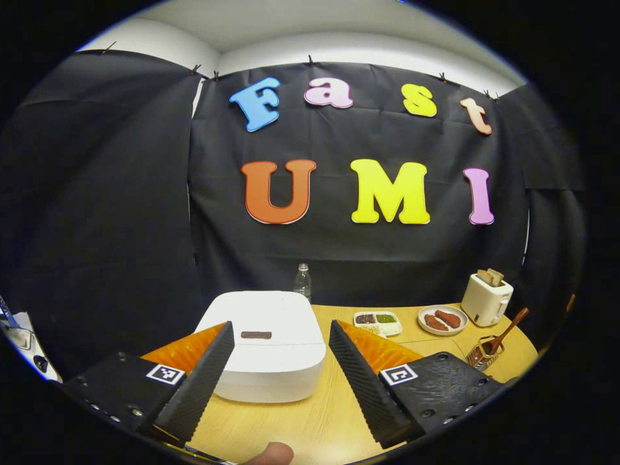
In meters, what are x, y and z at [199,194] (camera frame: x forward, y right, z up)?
(0.806, -0.486, 0.196)

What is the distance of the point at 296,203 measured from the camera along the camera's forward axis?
812 mm

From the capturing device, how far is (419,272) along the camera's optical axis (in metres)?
0.789

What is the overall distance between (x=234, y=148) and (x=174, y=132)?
306mm

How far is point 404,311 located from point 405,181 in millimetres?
578

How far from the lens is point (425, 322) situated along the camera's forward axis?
0.568 meters

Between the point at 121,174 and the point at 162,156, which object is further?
the point at 162,156

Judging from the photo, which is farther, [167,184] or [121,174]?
[167,184]

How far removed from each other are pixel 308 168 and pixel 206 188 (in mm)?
450

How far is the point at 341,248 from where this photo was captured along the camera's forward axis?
817mm

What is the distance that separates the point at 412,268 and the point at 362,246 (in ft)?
0.823

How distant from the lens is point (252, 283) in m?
0.852

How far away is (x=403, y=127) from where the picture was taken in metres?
0.724

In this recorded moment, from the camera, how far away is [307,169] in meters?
0.797

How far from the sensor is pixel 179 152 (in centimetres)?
71.0

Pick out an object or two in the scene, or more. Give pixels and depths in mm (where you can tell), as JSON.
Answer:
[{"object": "toaster", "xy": [487, 298]}, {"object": "wire chopstick holder", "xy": [480, 355]}, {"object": "table", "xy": [303, 420]}, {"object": "wooden spoon", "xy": [507, 330]}, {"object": "clear bottle", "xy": [301, 282]}, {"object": "divided dish", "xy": [378, 323], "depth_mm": 592}]

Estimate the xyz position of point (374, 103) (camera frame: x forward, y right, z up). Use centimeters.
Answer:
(72.7, 30.9, 65.4)

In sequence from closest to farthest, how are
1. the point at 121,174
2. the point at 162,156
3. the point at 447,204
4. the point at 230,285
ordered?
the point at 121,174
the point at 162,156
the point at 447,204
the point at 230,285
